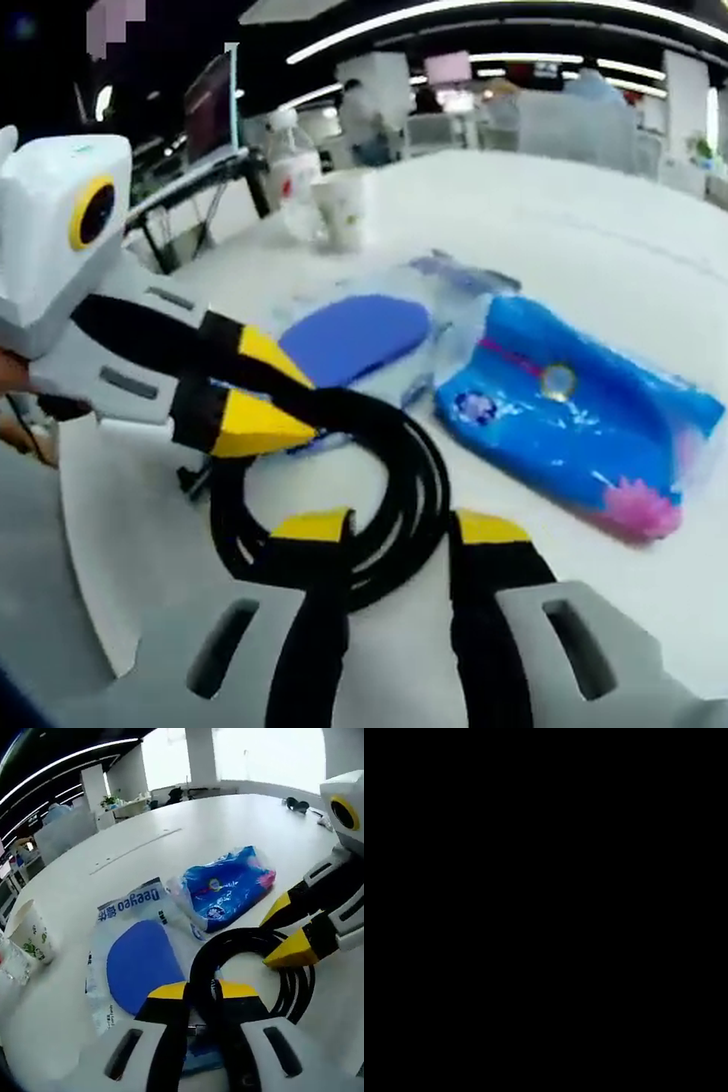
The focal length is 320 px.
Determine whether the plastic bottle near 293,162 is located at a distance greater than 0.65 m from the camera. Answer: No.
Of the printed paper cup near 340,211 and the blue tissue pack near 587,417, which sits deeper in the scene? Answer: The printed paper cup.
How far is the blue tissue pack near 587,417 from the printed paper cup near 340,211? Answer: 0.28 m.
Could you estimate how far point 283,479 is from the camera? Answer: 0.15 m.
